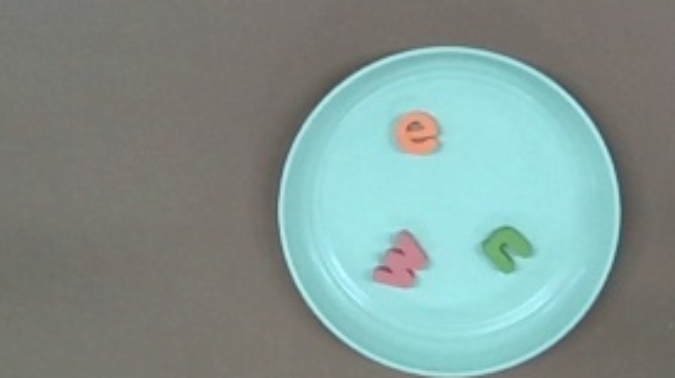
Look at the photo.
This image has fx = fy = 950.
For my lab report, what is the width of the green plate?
8 inches
